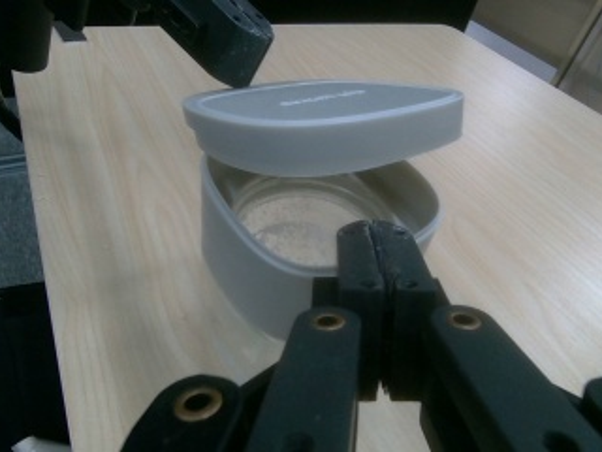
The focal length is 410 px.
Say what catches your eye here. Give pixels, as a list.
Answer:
- white container (311, 255)

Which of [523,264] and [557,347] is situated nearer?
[557,347]

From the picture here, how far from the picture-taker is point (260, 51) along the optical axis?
0.485ft

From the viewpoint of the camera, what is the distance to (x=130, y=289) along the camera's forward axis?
8.75 inches

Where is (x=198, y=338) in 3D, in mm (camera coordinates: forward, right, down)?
(206, -50, 55)

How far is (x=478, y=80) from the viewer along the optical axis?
496mm

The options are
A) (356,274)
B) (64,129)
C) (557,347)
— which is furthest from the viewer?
(64,129)

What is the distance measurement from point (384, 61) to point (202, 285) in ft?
1.27

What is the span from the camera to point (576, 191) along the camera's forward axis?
1.138 feet

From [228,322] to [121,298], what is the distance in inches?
2.24

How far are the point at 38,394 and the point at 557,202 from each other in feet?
1.33

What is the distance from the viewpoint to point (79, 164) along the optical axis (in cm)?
28.8

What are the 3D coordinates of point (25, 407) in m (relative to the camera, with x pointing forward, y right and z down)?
(0.259, -0.165, 0.110)

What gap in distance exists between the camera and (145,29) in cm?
46.2

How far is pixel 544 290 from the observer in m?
0.26

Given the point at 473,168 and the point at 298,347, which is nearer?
the point at 298,347

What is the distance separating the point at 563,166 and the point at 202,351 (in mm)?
366

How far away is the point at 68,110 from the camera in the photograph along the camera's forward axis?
1.092 ft
